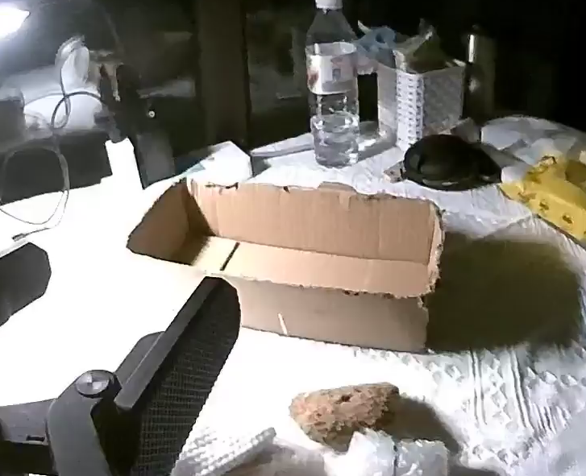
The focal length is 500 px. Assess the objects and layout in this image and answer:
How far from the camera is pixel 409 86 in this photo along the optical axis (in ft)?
2.024

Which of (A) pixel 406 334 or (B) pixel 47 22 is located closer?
(A) pixel 406 334

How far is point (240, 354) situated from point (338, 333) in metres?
0.082

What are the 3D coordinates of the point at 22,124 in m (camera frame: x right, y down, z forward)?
(-0.393, -0.135, 0.620)

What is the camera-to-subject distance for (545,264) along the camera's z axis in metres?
0.439

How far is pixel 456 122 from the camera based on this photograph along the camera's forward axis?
0.663 meters

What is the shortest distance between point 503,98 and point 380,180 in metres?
0.304

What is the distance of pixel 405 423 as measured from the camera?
0.327 meters

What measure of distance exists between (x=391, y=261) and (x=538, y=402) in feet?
0.653

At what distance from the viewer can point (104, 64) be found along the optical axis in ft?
2.059

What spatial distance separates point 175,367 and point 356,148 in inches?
22.41

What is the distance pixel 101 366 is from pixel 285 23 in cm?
52.0

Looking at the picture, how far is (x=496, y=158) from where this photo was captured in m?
0.595

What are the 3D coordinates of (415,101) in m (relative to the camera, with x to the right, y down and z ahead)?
(0.159, -0.180, 0.621)

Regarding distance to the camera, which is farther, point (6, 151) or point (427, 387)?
point (6, 151)

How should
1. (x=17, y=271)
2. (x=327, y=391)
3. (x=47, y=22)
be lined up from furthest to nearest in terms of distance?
(x=47, y=22), (x=327, y=391), (x=17, y=271)

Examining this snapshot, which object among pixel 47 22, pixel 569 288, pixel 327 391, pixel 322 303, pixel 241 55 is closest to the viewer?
pixel 327 391

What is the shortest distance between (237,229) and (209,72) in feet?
0.930

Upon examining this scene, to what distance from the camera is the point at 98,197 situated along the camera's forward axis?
2.013 feet

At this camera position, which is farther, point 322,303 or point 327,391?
point 322,303

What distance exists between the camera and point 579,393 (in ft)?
1.032

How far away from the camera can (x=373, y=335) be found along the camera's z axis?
0.373 m

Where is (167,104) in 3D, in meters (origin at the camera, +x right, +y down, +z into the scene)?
(-0.188, -0.183, 0.689)
